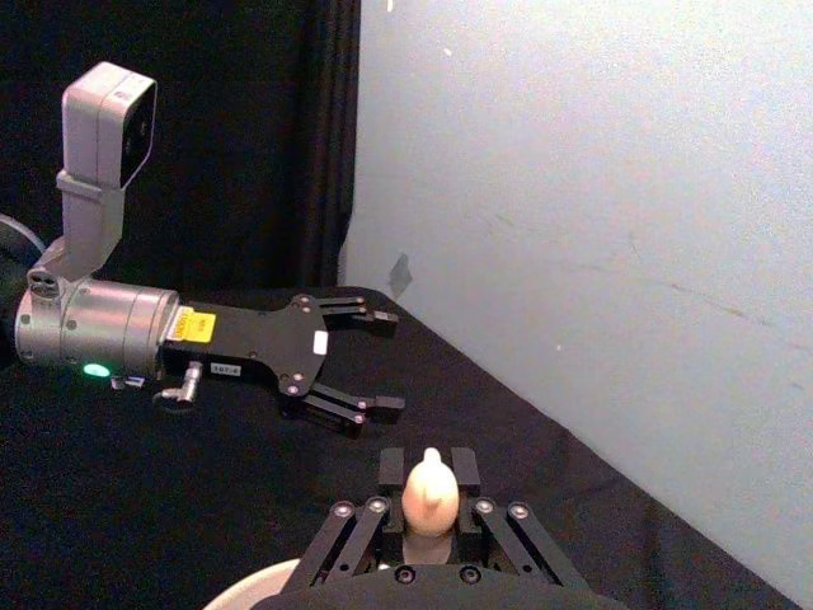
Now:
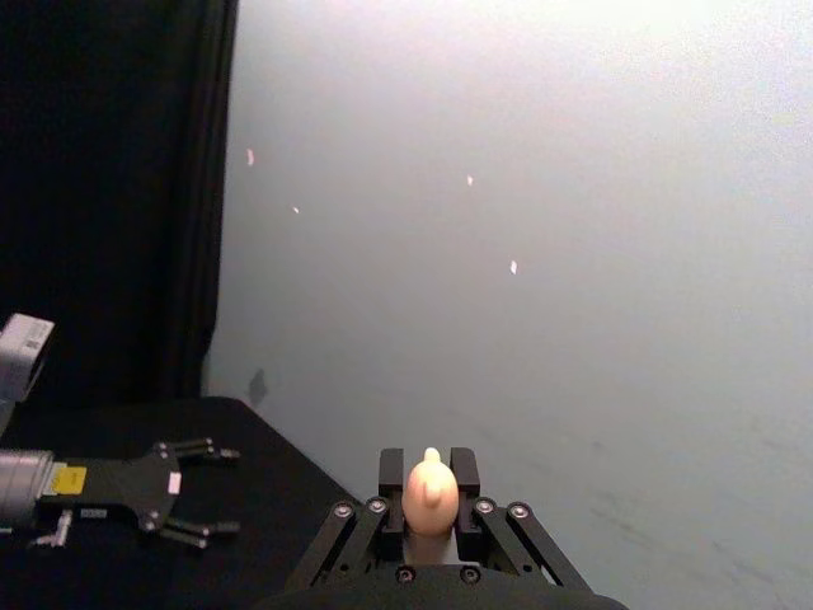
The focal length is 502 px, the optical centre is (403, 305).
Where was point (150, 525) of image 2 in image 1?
[293, 389]
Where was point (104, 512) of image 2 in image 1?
[238, 369]
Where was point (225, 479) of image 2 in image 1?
[371, 365]
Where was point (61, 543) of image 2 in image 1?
[188, 398]
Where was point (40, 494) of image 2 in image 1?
[162, 339]
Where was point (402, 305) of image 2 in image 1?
[600, 142]
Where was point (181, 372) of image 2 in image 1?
[317, 263]
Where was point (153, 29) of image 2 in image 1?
out of view
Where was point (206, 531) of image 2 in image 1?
[362, 404]
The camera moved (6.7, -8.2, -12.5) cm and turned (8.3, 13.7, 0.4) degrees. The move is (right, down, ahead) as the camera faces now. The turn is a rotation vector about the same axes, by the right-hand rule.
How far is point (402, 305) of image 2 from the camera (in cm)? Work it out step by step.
Match in image 1: (600, 142)
Lens distortion: small
With the camera's turn undone = (600, 142) rotated by (-8.3, -13.7, -0.4) degrees = (466, 226)
Parallax in y = 226 - 305 = -79 px
Pixels from centre = 226 - 305 = -79 px
Depth = (focal length × move down - pixels from centre × move ahead) / parallax = (502 × (-8.2) - (-79) × (-12.5)) / (-79) = (-4116.4 - 987.5) / (-79) = -5103.9 / (-79) = 64.6 cm
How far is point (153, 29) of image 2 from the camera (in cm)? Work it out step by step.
Match in image 1: out of view, so can't triangulate
Estimated depth ≈ 90.3 cm
